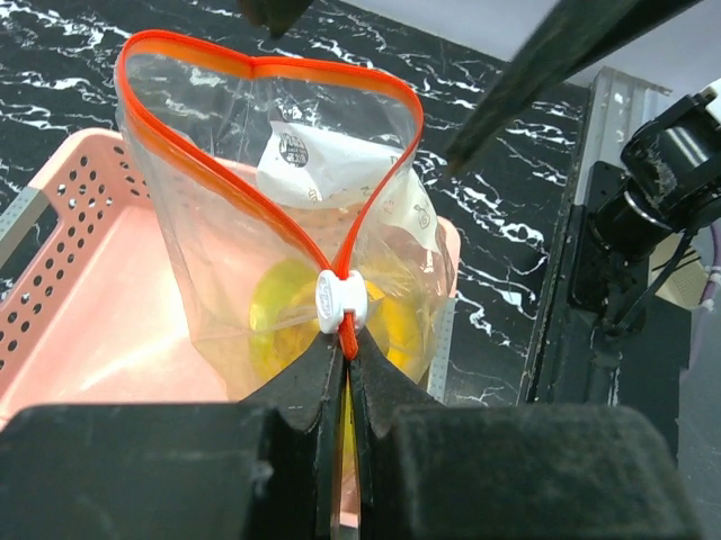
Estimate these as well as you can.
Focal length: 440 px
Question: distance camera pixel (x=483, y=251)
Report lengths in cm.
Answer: Pixel (x=483, y=251) sits about 42.1 centimeters away.

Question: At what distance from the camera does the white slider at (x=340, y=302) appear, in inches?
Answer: Approximately 4.3 inches.

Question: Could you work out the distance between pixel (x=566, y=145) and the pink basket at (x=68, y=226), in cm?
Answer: Just about 51.3 centimeters.

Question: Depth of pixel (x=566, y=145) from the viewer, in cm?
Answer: About 51.4 centimeters from the camera.

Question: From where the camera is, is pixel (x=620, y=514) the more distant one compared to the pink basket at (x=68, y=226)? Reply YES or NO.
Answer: NO

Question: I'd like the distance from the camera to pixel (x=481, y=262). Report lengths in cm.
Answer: It's about 41.4 centimeters away.

